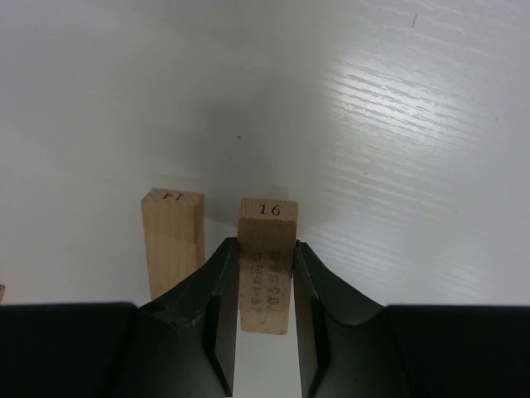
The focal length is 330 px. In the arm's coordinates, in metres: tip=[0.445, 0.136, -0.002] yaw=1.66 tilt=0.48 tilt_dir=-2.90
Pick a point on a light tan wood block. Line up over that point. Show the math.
Light tan wood block: at (267, 266)
Spot straight below the gripper: (264, 250)
Gap right in the picture ≈ 0.002 m
Gap up in the picture ≈ -0.001 m
Picture right, in the arm's axes = (cos(yaw), sin(yaw)) = (cos(1.66), sin(1.66)) = (-0.089, 0.996)
Picture up, in the arm's axes = (-sin(yaw), cos(yaw)) = (-0.996, -0.089)
Move = gap right * picture right + gap up * picture up = 0.002 * (-0.089, 0.996) + (-0.001) * (-0.996, -0.089) = (0.001, 0.002) m
Goal = tip + move = (0.445, 0.136) + (0.001, 0.002) = (0.446, 0.138) m
Length of the move = sqrt(0.001^2 + 0.002^2) = 0.002 m
Lined up to begin with (within 0.02 m)? 0.002 < 0.02, so yes
